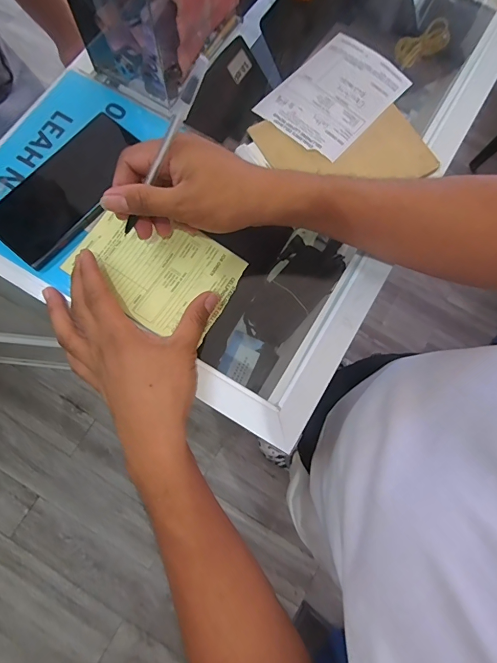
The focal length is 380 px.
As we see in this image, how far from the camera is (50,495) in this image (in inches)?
48.87

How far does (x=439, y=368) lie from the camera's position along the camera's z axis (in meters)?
0.321

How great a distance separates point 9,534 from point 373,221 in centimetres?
145.0

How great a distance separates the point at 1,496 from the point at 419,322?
1589 mm

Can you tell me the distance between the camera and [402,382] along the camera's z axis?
347 mm

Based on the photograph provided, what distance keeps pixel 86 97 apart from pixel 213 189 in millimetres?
229

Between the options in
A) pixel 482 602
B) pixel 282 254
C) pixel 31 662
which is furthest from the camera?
pixel 31 662

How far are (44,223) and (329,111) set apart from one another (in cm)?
86.5

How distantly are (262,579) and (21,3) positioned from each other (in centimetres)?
88.9

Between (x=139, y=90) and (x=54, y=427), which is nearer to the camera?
(x=139, y=90)

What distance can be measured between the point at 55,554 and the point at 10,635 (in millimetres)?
258

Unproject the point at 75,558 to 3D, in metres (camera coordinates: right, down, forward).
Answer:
(-0.537, 0.707, 1.170)

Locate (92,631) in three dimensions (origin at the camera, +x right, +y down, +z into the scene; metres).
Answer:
(-0.469, 0.901, 1.130)

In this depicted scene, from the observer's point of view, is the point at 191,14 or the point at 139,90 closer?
the point at 191,14

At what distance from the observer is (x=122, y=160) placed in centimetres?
29.7

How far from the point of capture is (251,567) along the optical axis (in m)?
0.312

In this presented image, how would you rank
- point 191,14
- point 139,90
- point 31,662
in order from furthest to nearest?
point 31,662 > point 139,90 > point 191,14

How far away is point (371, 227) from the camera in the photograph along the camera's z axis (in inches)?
12.20

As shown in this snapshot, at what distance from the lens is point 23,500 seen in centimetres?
123.6

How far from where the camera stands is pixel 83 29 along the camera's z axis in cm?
36.4

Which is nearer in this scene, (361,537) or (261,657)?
(361,537)

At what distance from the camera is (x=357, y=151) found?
0.392m

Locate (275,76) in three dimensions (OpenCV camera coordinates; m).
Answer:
(0.037, -0.349, 0.515)
